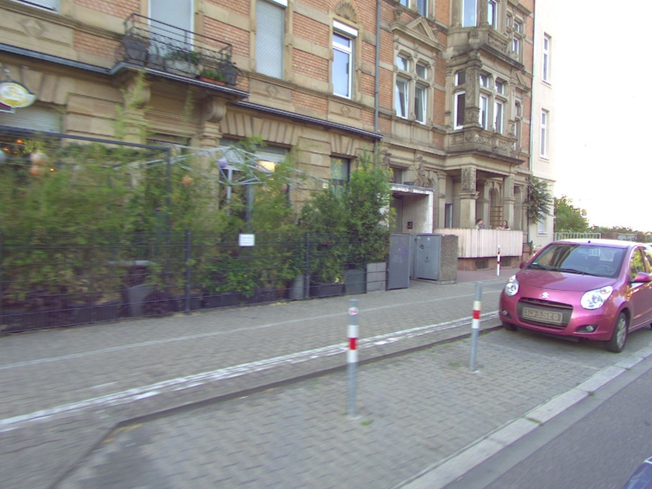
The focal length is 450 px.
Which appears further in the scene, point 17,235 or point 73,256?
point 73,256

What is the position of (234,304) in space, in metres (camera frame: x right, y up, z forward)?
(-1.59, -1.00, 7.76)

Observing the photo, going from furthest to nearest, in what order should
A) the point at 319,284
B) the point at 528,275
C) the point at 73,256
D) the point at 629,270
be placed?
1. the point at 319,284
2. the point at 629,270
3. the point at 528,275
4. the point at 73,256

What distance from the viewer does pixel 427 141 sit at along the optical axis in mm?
16841

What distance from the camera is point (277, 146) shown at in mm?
12501

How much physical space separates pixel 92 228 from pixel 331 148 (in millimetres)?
8521

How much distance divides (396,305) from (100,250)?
201 inches

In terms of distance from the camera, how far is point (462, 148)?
1690cm

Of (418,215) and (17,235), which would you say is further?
(418,215)

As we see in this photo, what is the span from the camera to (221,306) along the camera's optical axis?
7579 millimetres

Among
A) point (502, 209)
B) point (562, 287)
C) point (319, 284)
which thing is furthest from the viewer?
point (502, 209)

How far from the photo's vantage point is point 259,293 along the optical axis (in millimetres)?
8139

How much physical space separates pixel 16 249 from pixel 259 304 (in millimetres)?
3849

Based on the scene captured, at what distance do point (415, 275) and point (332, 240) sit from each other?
13.7 ft

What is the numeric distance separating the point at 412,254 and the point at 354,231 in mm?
3604

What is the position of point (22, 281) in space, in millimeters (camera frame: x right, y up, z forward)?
(-3855, -451, 5526)

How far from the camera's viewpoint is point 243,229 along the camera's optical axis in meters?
8.94

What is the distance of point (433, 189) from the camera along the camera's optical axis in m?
16.3

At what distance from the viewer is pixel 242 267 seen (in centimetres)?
782

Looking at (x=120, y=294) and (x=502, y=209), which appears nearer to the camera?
(x=120, y=294)

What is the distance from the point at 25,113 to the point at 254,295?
5576 mm

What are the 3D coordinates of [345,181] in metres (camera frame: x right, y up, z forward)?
(0.43, 1.36, 10.20)

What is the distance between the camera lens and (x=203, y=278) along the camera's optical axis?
24.5 feet
